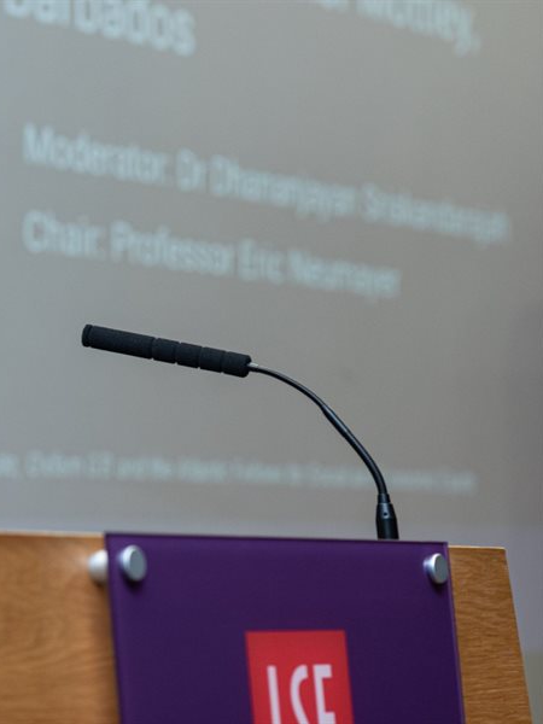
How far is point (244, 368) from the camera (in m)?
5.67
